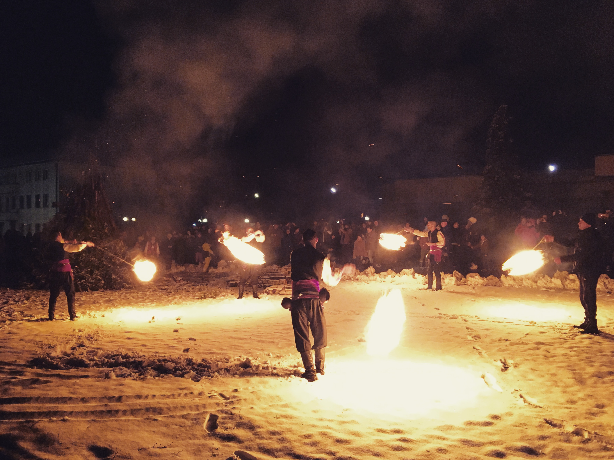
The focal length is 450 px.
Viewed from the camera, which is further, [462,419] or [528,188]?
[528,188]

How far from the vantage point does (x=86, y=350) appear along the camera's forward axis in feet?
22.7

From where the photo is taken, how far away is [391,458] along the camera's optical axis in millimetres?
3717

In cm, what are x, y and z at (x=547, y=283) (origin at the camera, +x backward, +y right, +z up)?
(-1371, 738, -166)

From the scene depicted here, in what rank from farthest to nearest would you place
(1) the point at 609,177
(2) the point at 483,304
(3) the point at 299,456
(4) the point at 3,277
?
(1) the point at 609,177 → (4) the point at 3,277 → (2) the point at 483,304 → (3) the point at 299,456

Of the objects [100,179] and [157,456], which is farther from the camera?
[100,179]

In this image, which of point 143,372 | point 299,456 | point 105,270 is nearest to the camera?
point 299,456

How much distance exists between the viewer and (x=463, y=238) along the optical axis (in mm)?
16360

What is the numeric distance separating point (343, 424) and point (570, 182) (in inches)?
1236

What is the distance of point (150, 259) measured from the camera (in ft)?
55.7

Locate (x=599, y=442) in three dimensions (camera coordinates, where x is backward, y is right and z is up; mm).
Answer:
(-3989, 2610, -1893)

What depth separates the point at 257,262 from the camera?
37.0 ft

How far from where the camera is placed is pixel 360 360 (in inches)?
256

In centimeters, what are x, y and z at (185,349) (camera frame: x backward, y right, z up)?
(-702, -191, -187)

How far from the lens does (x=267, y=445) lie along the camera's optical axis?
392 centimetres

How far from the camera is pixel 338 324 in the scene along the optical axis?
29.7 feet

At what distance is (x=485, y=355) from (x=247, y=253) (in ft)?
19.8

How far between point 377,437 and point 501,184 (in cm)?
2786

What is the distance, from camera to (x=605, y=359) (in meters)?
6.27

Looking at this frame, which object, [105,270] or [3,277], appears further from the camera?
[3,277]

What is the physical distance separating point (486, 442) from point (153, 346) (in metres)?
5.26

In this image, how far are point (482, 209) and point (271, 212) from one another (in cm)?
1829

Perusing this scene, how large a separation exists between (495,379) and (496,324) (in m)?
3.48
